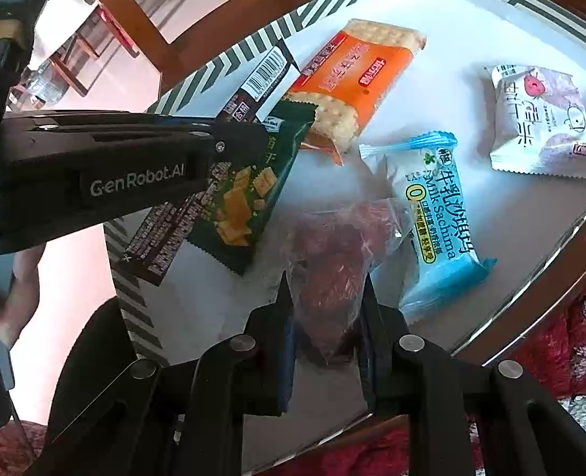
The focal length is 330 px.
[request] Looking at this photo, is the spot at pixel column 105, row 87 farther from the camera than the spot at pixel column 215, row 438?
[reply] yes
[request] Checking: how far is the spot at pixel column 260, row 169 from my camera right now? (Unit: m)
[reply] approx. 0.165m
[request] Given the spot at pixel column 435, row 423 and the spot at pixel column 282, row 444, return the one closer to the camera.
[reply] the spot at pixel column 435, row 423
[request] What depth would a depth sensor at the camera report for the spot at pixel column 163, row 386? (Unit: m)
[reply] approx. 0.071m
